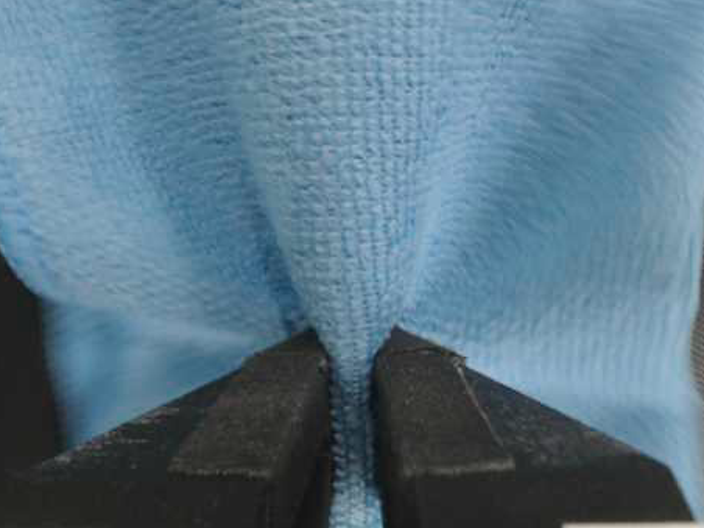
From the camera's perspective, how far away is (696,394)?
0.608ft

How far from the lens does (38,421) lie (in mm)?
176

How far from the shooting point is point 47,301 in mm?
175

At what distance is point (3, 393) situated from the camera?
17.6 cm

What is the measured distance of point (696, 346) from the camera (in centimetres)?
18.7

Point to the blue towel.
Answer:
[362, 137]

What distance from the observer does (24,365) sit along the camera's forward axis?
17.4 centimetres
